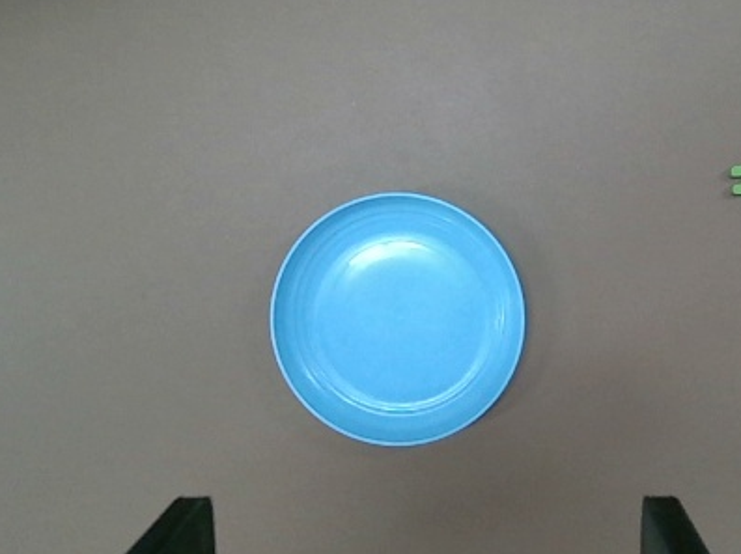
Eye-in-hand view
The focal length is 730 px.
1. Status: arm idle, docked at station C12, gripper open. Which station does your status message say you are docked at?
The status message says I am docked at station C12.
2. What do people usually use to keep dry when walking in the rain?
An umbrella or a raincoat
3. Does the blue plate at (400,321) stretch wider than 10 cm?
Yes
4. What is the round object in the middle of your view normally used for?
Serving or holding food
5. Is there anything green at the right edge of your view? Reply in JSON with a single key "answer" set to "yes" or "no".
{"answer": "yes"}
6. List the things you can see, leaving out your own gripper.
A blue plate, two small green tips, and a grey-brown surface
